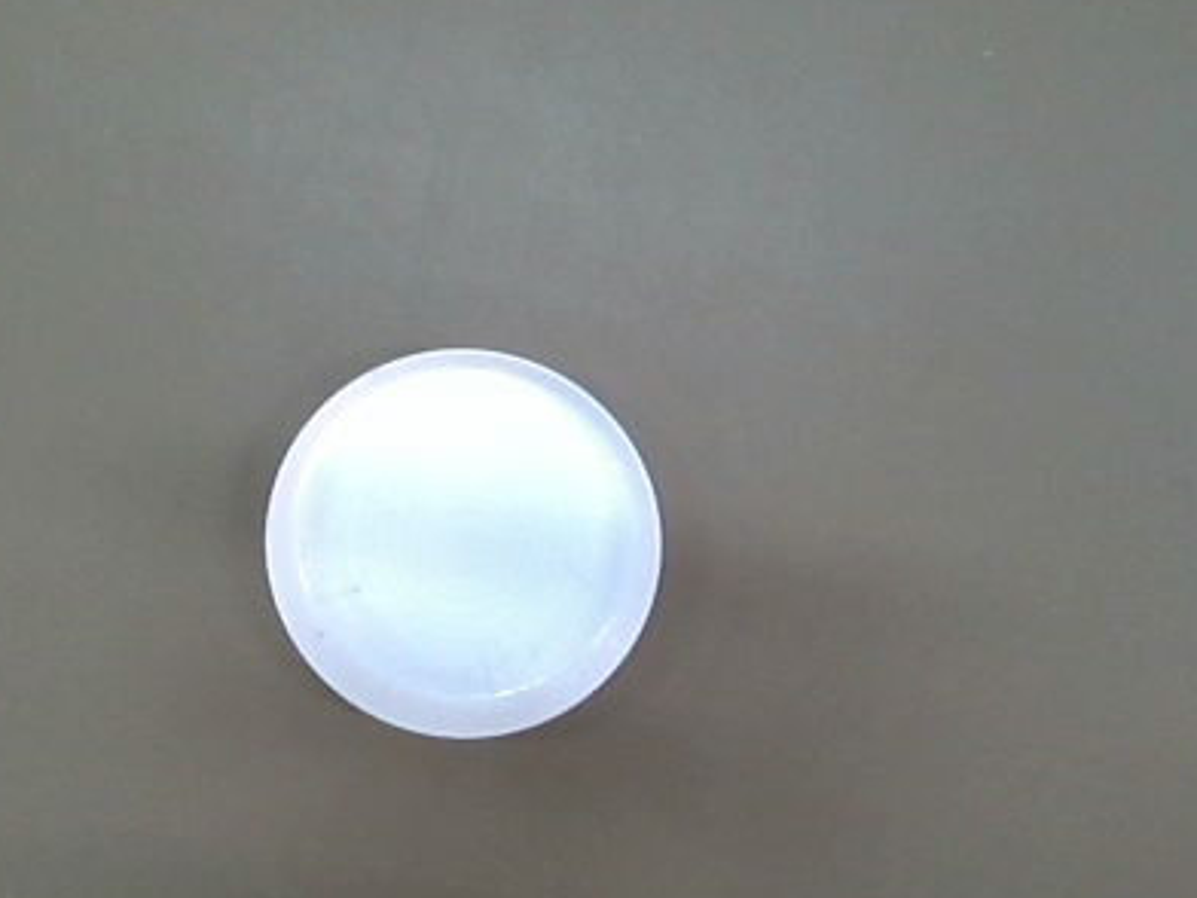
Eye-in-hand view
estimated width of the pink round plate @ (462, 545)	18.6 centimeters
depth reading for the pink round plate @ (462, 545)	56.3 centimeters
